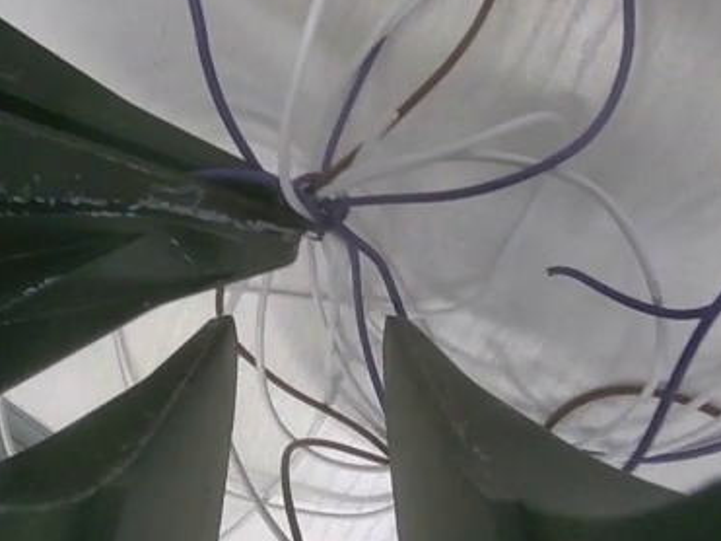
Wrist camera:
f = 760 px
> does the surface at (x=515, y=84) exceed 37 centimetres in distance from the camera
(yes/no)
No.
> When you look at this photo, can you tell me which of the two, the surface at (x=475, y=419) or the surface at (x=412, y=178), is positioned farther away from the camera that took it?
surface at (x=412, y=178)
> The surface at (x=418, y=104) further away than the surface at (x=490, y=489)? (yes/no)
Yes.
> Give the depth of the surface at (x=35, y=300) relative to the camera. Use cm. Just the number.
12.5
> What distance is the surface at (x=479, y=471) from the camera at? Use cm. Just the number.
7.9
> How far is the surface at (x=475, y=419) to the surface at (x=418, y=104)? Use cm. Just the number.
10.5
